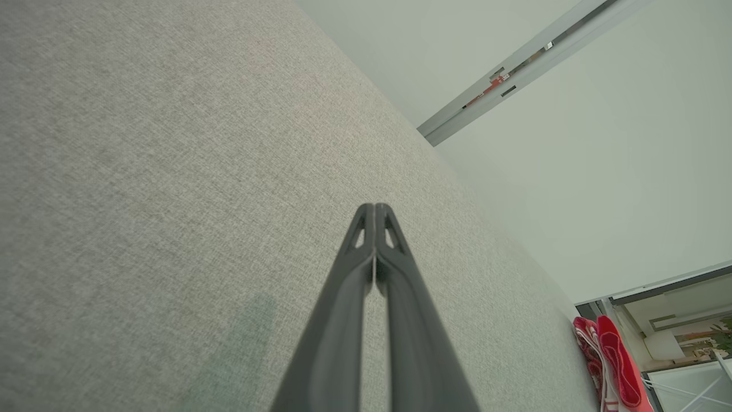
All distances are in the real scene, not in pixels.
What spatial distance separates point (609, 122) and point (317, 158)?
76.8 cm

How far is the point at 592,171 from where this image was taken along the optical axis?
0.74 meters

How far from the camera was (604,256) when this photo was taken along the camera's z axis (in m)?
0.93

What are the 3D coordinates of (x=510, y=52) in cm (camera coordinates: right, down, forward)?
(30.8, -30.9, 58.6)

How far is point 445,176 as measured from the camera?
404mm

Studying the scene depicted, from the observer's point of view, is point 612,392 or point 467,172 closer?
point 612,392

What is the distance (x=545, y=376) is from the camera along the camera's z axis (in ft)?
1.04

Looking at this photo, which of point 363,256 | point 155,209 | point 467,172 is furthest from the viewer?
point 467,172

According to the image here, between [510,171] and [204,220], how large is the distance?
0.80m

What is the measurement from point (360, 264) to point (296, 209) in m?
0.12

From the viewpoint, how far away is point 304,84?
0.26 metres

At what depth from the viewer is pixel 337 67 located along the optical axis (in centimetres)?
33.2

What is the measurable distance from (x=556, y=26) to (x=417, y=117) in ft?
1.10

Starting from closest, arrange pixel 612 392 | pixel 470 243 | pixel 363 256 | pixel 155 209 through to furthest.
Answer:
pixel 363 256, pixel 155 209, pixel 470 243, pixel 612 392

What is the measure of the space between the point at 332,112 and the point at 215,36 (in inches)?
4.38

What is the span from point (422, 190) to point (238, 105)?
206 mm

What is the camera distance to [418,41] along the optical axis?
1.967 ft

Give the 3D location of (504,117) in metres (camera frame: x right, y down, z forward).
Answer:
(0.341, -0.195, 0.683)

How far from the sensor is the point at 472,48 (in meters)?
0.59

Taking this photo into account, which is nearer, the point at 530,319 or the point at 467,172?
the point at 530,319

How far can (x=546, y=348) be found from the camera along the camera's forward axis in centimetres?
35.1

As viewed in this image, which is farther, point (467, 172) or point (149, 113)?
point (467, 172)

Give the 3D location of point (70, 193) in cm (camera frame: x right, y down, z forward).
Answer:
(-12.7, -0.1, 11.3)
